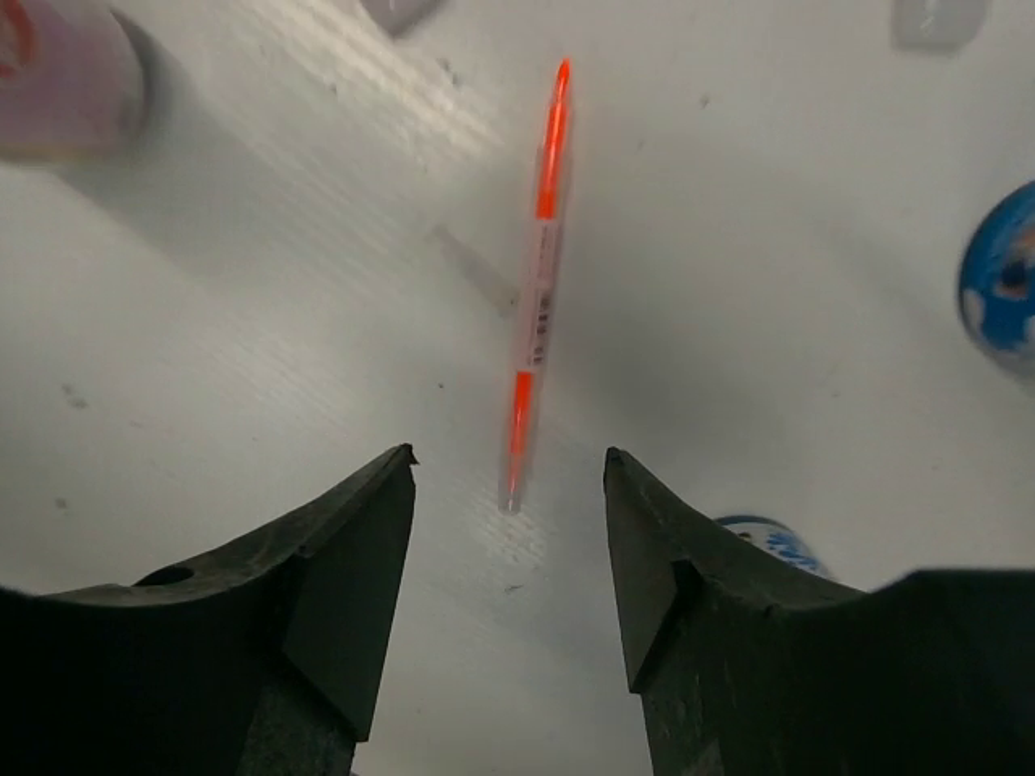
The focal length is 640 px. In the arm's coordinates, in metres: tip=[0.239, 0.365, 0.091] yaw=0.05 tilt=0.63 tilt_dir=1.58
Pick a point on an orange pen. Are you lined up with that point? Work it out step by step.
Orange pen: pixel (537, 299)
Spot straight below the gripper: (509, 397)
Error right in the image: about 0.009 m
Error up in the image: about 0.033 m
Image right, in the arm's axes = (cos(yaw), sin(yaw)) = (cos(0.05), sin(0.05)) = (0.999, 0.050)
Image up, in the arm's axes = (-sin(yaw), cos(yaw)) = (-0.050, 0.999)
Move = error right * image right + error up * image up = 0.009 * (0.999, 0.050) + 0.033 * (-0.050, 0.999) = (0.007, 0.033) m
New position = tip + move = (0.239, 0.365) + (0.007, 0.033) = (0.246, 0.398) m
Length of the move = sqrt(0.007^2 + 0.033^2) = 0.034 m
Lined up (within 0.02 m)? 0.034 >= 0.02, so no
